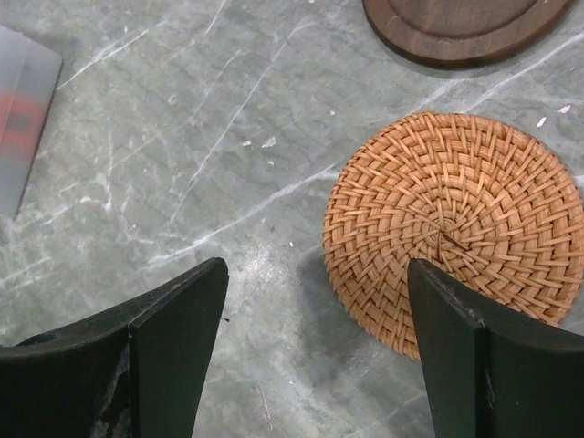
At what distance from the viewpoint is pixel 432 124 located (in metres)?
0.155

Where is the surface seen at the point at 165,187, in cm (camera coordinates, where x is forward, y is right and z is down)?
(21.7, -6.6, -1.7)

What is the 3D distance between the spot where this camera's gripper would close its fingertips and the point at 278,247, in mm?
39

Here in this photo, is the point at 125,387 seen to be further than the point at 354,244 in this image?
No

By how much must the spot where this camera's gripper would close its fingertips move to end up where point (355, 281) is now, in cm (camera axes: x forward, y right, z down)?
(1.3, 1.7, 0.8)

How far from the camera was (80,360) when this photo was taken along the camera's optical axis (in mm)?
69

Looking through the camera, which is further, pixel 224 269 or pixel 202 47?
pixel 202 47

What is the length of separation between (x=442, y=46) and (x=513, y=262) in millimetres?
90

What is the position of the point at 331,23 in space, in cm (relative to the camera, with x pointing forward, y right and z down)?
(18.4, 1.9, -9.2)

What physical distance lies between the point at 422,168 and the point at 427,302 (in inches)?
2.40

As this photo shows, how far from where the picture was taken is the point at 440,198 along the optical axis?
15.0cm

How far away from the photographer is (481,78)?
0.153 m

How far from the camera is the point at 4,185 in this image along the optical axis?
0.255 meters

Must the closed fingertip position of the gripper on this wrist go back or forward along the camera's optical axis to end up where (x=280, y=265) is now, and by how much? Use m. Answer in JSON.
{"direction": "forward", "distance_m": 0.034}

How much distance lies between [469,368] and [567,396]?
33 millimetres

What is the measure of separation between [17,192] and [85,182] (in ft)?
0.175

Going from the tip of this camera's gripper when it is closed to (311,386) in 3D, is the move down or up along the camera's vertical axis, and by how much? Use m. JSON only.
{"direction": "down", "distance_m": 0.054}

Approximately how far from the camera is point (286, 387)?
0.576 feet

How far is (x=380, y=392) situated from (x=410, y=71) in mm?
135

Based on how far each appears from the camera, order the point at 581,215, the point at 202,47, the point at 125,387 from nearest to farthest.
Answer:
the point at 125,387 < the point at 581,215 < the point at 202,47

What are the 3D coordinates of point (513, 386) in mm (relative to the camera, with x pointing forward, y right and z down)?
(61, 36, 27)

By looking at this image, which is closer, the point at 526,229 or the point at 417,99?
the point at 526,229

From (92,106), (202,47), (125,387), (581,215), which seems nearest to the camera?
(125,387)

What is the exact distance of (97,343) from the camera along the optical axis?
75 mm

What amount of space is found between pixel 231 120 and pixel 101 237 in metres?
0.102

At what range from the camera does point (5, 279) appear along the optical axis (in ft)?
0.872

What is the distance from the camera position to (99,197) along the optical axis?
0.237 metres
